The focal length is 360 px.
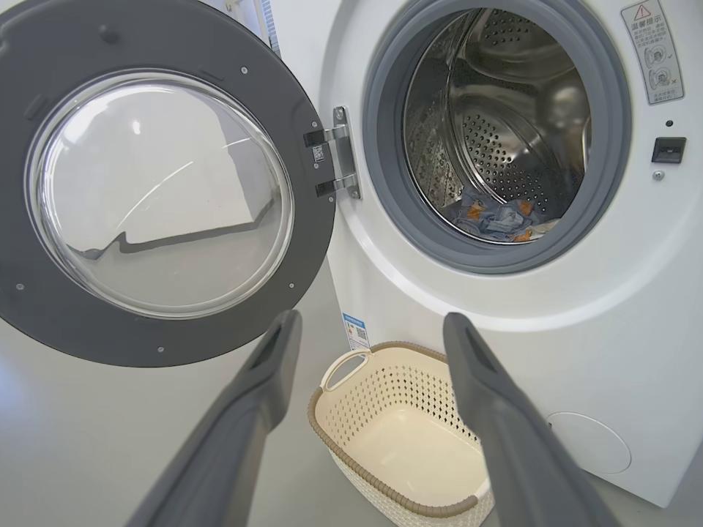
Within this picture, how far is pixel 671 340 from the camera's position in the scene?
323 millimetres

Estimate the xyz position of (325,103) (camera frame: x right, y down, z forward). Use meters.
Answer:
(-0.037, -0.228, 0.509)

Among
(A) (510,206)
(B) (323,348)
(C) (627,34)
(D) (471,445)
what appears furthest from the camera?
(B) (323,348)

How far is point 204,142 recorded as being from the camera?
0.408 metres

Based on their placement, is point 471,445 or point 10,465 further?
point 10,465

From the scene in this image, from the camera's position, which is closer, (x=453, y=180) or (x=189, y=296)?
(x=189, y=296)

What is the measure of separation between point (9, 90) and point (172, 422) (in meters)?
0.619

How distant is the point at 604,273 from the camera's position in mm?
357

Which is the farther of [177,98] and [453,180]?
[453,180]

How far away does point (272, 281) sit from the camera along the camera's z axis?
1.695 feet

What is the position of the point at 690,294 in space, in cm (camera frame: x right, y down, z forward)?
(29.5, 2.7, 29.7)

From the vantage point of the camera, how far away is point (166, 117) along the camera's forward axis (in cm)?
38.1

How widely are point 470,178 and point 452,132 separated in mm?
97

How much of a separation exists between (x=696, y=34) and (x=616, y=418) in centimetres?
38.2

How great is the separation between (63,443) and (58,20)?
77.0 cm

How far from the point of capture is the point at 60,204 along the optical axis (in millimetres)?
361

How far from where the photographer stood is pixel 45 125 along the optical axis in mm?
341

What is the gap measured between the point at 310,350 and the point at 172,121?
58.8 cm

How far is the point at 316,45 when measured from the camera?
458 millimetres

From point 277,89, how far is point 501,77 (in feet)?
1.307

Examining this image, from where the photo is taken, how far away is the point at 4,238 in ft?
1.158

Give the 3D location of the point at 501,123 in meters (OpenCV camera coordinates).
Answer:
(0.277, -0.259, 0.652)

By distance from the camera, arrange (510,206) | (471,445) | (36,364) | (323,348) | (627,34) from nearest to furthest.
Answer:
1. (627,34)
2. (471,445)
3. (510,206)
4. (323,348)
5. (36,364)
